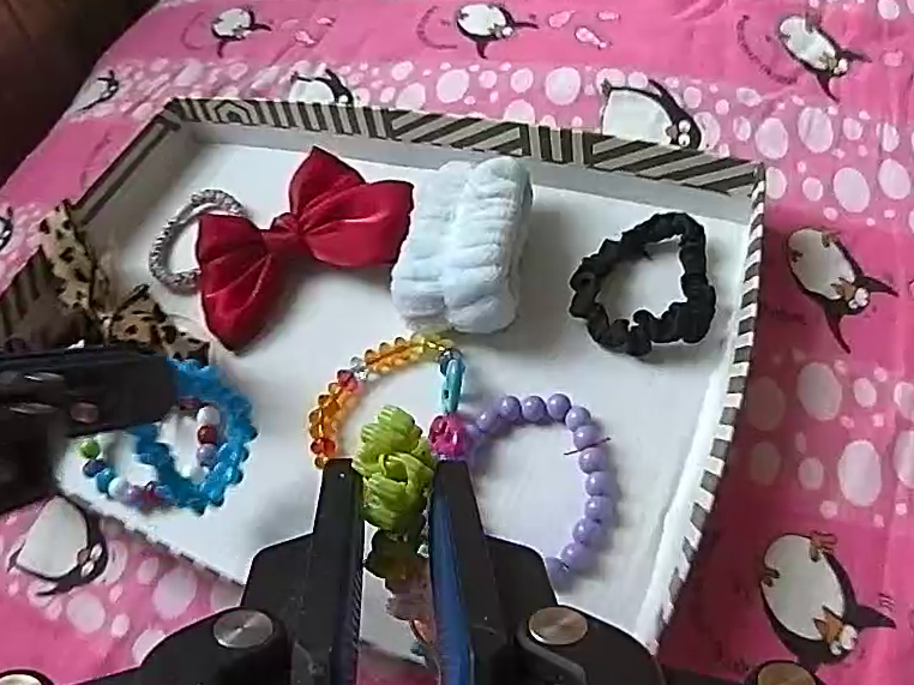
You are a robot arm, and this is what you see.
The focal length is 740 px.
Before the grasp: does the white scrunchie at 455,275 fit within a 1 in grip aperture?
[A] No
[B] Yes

[A]

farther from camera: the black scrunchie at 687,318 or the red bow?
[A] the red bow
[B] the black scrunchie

[A]

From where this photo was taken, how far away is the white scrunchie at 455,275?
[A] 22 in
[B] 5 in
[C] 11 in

[C]

